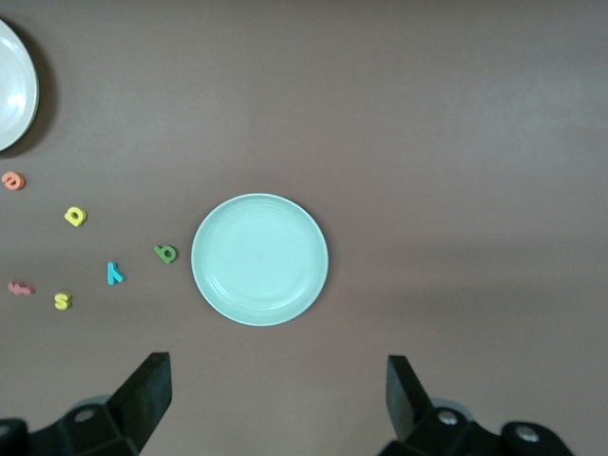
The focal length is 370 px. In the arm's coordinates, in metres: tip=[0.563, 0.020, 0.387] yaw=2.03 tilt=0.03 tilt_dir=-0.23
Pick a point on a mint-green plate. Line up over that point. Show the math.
Mint-green plate: pixel (260, 260)
Spot straight below the gripper: (301, 234)
Error right in the image ~ -0.062 m
Error up in the image ~ -0.041 m
Image right, in the arm's axes = (cos(yaw), sin(yaw)) = (cos(2.03), sin(2.03)) = (-0.443, 0.896)
Image up, in the arm's axes = (-sin(yaw), cos(yaw)) = (-0.896, -0.443)
Move = error right * image right + error up * image up = -0.062 * (-0.443, 0.896) + (-0.041) * (-0.896, -0.443) = (0.064, -0.037) m
New position = tip + move = (0.563, 0.020) + (0.064, -0.037) = (0.627, -0.017) m
Distance to move = sqrt(0.064**2 + (-0.037)**2) = 0.074 m
Lined up to begin with (within 0.02 m)? 0.074 >= 0.02, so no
